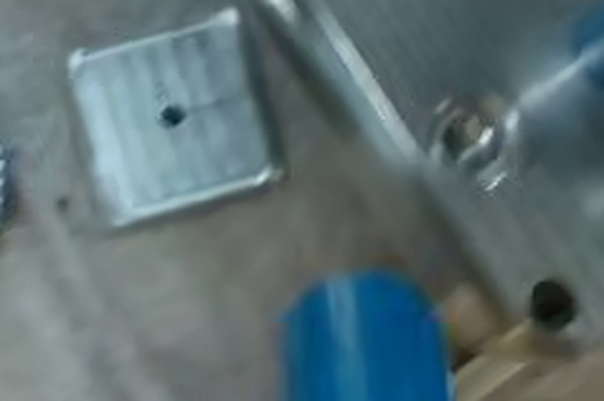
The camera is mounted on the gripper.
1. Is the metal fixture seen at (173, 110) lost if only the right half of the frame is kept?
yes
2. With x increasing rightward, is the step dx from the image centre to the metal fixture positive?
no
